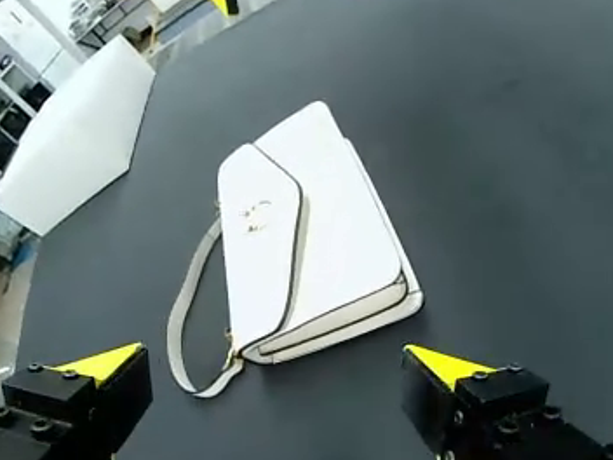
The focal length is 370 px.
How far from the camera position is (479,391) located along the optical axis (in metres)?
0.071

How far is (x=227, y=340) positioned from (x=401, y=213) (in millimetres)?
190

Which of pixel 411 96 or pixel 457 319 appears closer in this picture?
pixel 457 319

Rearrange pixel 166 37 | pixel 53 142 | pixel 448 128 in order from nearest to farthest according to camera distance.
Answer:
pixel 448 128, pixel 53 142, pixel 166 37

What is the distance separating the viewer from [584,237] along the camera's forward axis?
22.0 centimetres

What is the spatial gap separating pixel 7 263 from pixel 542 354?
400.2 cm

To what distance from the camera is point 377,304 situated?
0.748ft

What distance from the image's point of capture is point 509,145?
0.289 metres

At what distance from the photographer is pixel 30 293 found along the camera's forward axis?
1.844 feet

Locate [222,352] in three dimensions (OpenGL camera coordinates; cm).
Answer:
(-7.5, -11.1, -31.4)

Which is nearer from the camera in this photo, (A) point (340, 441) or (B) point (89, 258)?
(A) point (340, 441)

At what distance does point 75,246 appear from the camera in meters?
0.552

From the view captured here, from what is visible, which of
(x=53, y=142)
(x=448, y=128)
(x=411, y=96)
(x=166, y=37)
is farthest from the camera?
(x=166, y=37)

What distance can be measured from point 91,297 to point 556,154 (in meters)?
0.576

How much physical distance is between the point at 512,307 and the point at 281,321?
0.532 feet

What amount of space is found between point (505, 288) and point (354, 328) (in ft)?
0.373

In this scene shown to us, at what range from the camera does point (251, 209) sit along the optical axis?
0.309 m

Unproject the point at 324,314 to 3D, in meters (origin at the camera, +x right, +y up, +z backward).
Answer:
(0.012, -0.053, -0.228)

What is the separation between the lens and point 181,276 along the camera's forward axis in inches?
15.33

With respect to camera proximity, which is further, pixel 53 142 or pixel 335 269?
pixel 53 142

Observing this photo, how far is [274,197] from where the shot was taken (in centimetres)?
29.9

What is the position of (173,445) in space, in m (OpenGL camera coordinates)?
(-0.117, -0.199, -0.280)

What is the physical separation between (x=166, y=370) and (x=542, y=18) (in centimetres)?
60.4
